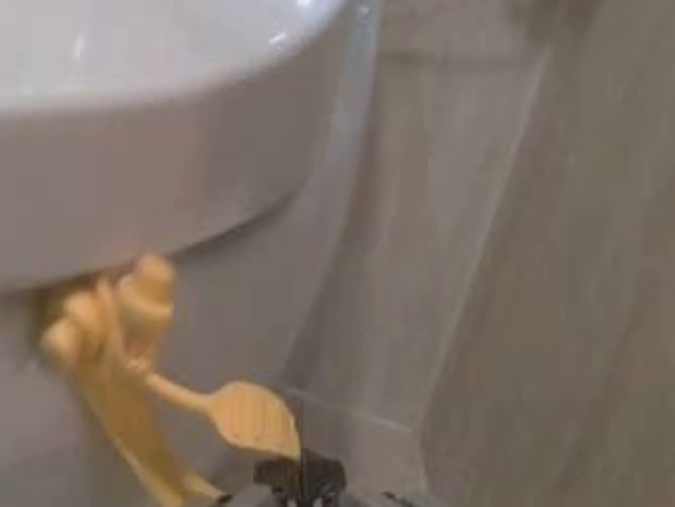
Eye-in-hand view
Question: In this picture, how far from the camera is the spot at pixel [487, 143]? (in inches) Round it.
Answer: about 33 in

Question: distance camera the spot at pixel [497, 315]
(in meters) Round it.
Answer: about 0.85 m

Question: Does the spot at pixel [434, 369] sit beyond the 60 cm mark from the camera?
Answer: yep

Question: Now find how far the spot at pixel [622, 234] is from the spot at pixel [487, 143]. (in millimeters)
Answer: about 220 mm

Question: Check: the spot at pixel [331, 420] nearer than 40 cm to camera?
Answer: nope

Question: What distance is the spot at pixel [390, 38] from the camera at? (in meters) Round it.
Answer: about 0.78 m

